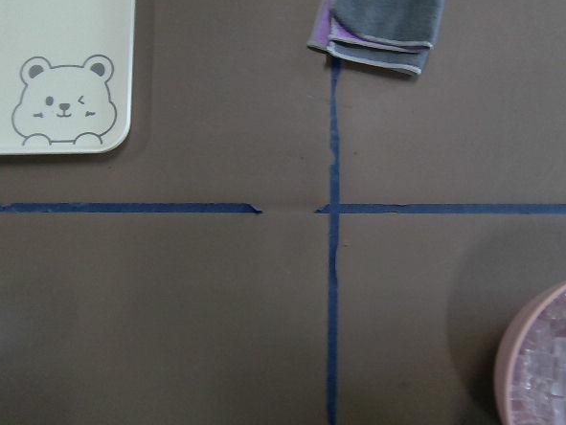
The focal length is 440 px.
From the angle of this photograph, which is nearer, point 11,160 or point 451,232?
point 451,232

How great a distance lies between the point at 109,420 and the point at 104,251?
16.5cm

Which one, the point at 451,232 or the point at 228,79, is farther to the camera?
the point at 228,79

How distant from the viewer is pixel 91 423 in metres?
0.436

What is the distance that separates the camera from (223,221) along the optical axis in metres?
0.452

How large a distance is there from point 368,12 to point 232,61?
150mm

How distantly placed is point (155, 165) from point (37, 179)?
0.409 ft

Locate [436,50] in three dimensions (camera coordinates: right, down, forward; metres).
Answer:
(0.161, -0.171, 0.460)

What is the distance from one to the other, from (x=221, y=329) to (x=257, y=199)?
0.440 ft

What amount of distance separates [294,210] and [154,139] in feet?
0.539

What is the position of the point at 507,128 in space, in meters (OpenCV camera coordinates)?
(0.229, -0.086, 0.447)

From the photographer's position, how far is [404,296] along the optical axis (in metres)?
0.433

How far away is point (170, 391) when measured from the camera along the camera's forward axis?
0.436m

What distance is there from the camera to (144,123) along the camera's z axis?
468 mm

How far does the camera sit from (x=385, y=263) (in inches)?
17.25

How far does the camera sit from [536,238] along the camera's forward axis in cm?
43.2

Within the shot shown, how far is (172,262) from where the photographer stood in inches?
17.71

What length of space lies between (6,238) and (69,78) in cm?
18.1

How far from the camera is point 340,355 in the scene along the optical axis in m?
0.430

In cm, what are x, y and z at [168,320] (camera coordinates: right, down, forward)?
(-11.4, 10.7, 44.4)

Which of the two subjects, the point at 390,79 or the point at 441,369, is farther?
the point at 390,79
